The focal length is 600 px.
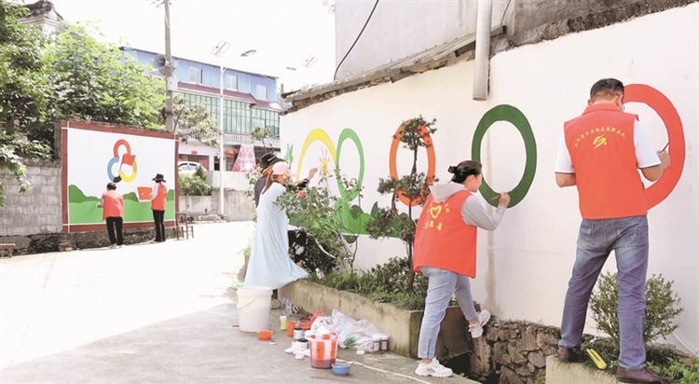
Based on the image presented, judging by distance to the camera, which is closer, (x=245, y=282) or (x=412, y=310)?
(x=412, y=310)

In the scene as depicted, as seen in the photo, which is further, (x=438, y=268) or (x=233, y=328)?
(x=233, y=328)

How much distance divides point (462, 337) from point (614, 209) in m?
2.47

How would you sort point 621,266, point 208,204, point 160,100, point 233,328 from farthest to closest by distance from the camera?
point 208,204, point 160,100, point 233,328, point 621,266

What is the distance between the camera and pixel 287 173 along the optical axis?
7.79m

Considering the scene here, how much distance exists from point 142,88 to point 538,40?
16.5 m

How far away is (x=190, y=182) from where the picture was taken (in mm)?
28953

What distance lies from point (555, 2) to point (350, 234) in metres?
4.08

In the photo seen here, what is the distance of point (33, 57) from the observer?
14.2m

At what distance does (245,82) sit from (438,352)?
42858 millimetres

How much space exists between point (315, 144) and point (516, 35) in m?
4.74

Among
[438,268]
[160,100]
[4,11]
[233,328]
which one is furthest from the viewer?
[160,100]

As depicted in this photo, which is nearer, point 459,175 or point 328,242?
point 459,175

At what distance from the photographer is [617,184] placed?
3.74 m

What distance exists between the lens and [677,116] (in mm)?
4074

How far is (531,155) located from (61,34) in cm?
1785

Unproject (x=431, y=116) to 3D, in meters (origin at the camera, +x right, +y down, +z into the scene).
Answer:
(0.91, -0.83, 6.57)

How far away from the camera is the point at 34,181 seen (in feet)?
46.5

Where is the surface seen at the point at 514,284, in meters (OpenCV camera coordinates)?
(1.52, 0.85, 5.48)

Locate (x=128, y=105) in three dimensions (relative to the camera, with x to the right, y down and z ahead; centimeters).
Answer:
(-689, -268, 1864)

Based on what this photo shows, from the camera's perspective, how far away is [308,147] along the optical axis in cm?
1014

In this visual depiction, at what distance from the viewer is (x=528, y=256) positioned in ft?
17.4

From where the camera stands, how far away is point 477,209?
4992 millimetres
